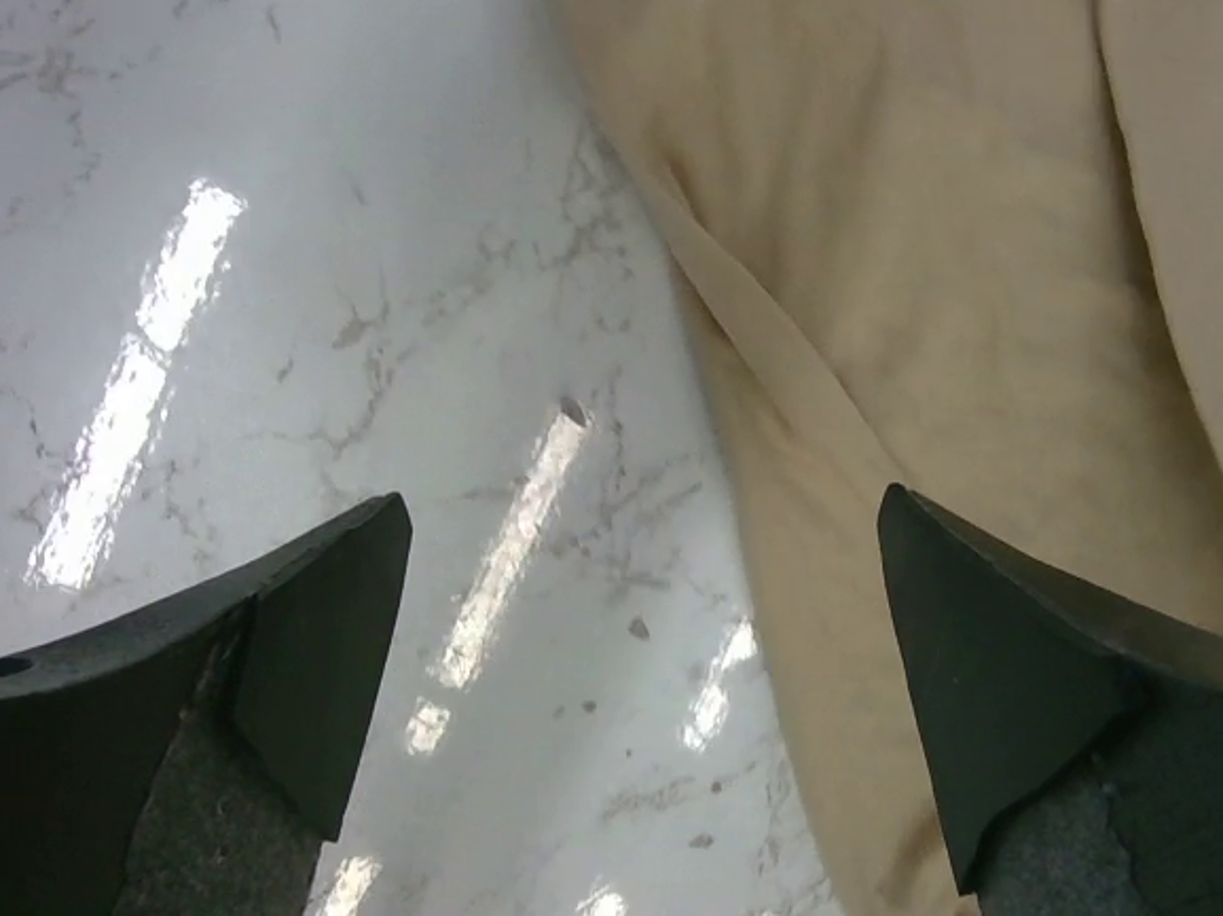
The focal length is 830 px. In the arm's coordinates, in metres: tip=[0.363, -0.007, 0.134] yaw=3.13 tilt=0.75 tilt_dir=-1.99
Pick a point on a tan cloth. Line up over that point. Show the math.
Tan cloth: at (851, 92)
Where the gripper would land: (509, 399)
Error right in the picture ≈ 0.117 m
Error up in the picture ≈ 0.098 m
Picture right, in the arm's axes = (cos(yaw), sin(yaw)) = (cos(3.13), sin(3.13)) = (-1.000, 0.012)
Picture up, in the arm's axes = (-sin(yaw), cos(yaw)) = (-0.012, -1.000)
Move = error right * picture right + error up * picture up = 0.117 * (-1.000, 0.012) + 0.098 * (-0.012, -1.000) = (-0.118, -0.097) m
Goal = tip + move = (0.363, -0.007) + (-0.118, -0.097) = (0.245, -0.104) m
Length of the move = sqrt((-0.118)^2 + (-0.097)^2) = 0.153 m
Lined up to begin with (within 0.02 m)? 0.153 >= 0.02, so no
